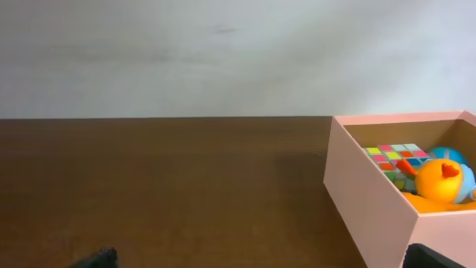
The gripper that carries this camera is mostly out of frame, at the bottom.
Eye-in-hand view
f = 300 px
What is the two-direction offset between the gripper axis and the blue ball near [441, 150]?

9.2 inches right and 3.6 inches down.

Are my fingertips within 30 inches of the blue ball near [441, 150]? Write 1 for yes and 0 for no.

1

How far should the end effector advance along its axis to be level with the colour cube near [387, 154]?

10.8 inches.

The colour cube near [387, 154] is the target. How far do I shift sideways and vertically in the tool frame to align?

6.2 inches right and 3.7 inches down.

